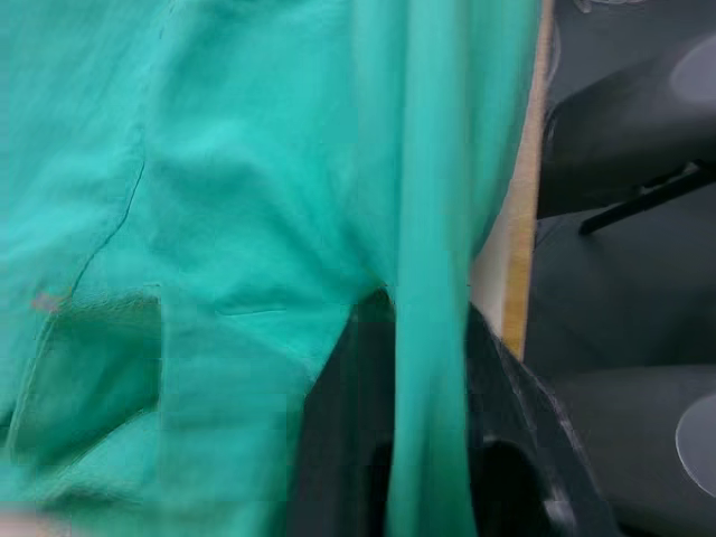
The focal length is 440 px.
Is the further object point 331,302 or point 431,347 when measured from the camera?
point 331,302

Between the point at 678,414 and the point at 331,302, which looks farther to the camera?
the point at 678,414

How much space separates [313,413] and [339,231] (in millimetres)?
41

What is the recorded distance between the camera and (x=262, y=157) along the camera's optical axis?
9.8cm

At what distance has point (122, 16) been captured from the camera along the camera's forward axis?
0.12 m

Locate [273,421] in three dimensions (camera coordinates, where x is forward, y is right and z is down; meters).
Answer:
(0.077, -0.015, 0.027)

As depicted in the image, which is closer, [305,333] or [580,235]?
[305,333]

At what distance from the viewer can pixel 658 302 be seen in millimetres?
803

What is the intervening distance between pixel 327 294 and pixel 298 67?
0.05 metres

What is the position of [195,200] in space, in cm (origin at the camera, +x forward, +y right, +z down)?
(9.7, -3.6, -1.5)

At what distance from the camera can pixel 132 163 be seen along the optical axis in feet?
0.35

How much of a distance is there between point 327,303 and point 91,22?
0.330 ft

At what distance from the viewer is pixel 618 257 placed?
0.82m

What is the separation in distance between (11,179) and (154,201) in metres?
0.04

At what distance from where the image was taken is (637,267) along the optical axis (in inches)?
32.11

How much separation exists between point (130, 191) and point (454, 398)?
0.09 m

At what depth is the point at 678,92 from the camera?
0.750ft

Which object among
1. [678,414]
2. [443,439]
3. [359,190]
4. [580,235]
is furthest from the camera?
[580,235]

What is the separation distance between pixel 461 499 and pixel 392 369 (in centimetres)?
2.0

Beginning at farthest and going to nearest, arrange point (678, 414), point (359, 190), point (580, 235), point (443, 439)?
point (580, 235) > point (678, 414) > point (359, 190) > point (443, 439)

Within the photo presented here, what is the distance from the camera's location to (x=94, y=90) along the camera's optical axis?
0.12 m

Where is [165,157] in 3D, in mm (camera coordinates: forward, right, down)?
(100, -44, -25)

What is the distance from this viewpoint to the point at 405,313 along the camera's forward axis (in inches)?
2.63
